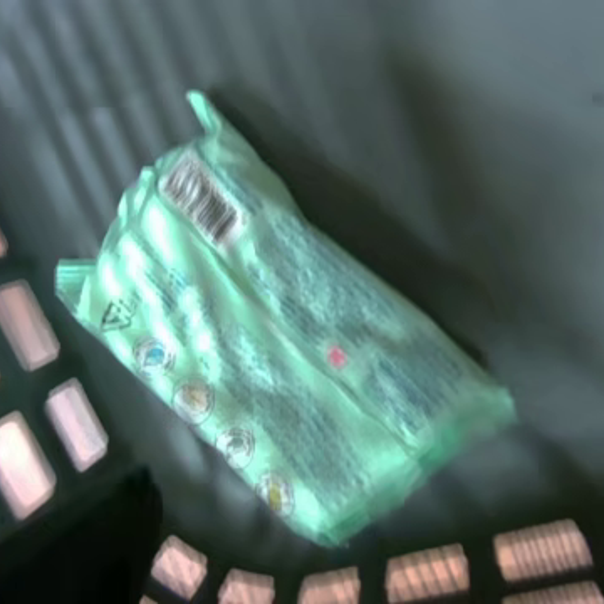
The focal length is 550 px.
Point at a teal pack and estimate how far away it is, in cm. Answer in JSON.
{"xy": [294, 359], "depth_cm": 16.1}
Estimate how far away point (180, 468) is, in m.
0.197
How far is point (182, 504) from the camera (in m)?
0.198
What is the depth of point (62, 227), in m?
0.180
